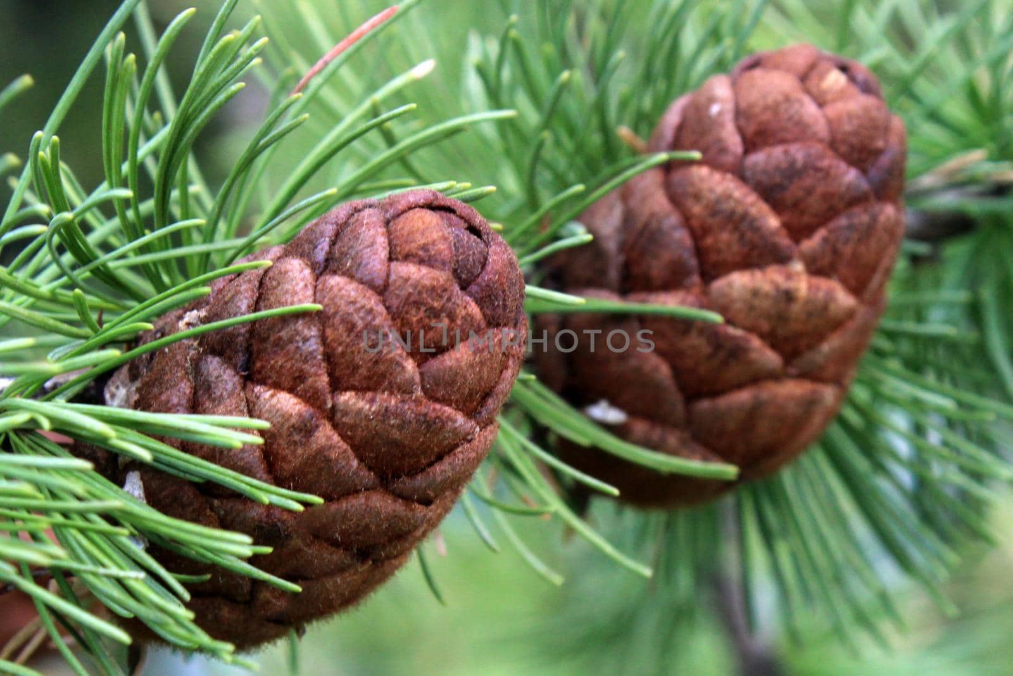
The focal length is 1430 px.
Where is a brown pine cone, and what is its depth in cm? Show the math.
Position in the image: (739, 263)
Opposite edges: (626, 498), (841, 61)
Size in the image = √((841 − 626)² + (498 − 61)²) = 487 px
Physical size ≈ 3.0 cm
Depth = focal length × physical size ÷ size in the image = 1430 × 3.0 ÷ 487 = 8.8 cm
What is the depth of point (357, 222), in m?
0.07
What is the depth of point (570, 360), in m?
0.09
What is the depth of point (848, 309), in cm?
8.8
